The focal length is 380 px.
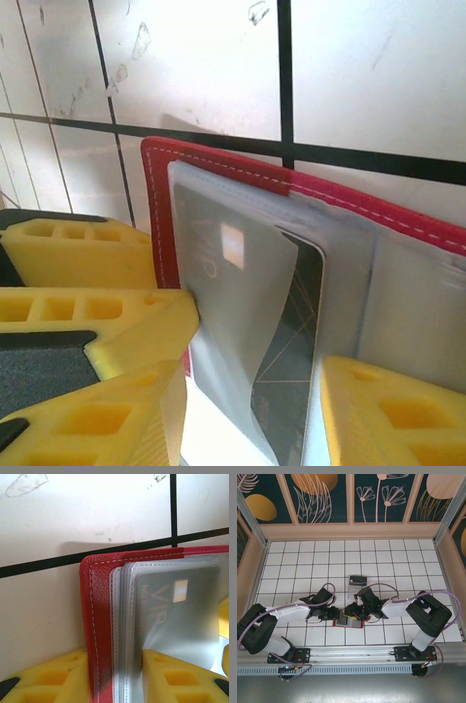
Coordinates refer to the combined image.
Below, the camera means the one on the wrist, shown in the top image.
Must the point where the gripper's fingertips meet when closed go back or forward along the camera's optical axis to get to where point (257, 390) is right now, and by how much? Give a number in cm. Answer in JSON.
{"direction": "forward", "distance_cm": 2.4}

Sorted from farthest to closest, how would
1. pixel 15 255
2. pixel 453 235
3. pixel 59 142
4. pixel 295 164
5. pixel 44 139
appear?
pixel 44 139 > pixel 59 142 > pixel 15 255 > pixel 295 164 > pixel 453 235

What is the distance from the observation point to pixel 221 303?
116 millimetres

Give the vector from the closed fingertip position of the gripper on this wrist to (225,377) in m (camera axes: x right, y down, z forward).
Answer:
(-0.007, 0.013, 0.037)

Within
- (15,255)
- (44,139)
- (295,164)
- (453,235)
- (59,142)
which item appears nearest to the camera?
(453,235)

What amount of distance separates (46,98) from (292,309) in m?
0.209

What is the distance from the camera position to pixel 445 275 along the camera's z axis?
0.220 feet

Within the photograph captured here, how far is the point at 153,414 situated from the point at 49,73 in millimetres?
204

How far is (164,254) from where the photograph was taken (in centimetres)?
13.7

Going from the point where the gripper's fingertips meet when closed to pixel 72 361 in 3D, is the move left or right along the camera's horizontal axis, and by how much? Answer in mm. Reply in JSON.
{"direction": "left", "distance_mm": 45}

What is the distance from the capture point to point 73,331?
99mm

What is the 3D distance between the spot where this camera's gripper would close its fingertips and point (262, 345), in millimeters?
14

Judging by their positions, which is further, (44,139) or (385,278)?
(44,139)

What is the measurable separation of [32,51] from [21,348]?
19.4cm

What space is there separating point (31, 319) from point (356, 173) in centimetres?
8.8

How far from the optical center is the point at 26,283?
140 millimetres

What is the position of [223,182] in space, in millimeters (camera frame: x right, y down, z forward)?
(-3, -13, 101)

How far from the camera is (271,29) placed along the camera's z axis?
0.275ft

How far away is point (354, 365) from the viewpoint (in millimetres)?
81

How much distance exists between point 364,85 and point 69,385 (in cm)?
9.8

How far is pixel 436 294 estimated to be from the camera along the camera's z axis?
6.9 centimetres

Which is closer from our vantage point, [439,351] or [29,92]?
[439,351]

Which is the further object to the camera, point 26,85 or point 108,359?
point 26,85

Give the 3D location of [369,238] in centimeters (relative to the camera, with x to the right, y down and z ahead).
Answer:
(2.7, 0.1, 7.6)

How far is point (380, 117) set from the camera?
7.0 centimetres

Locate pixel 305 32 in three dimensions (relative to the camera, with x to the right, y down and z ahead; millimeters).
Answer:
(15, -41, 77)

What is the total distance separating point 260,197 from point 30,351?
0.215 ft
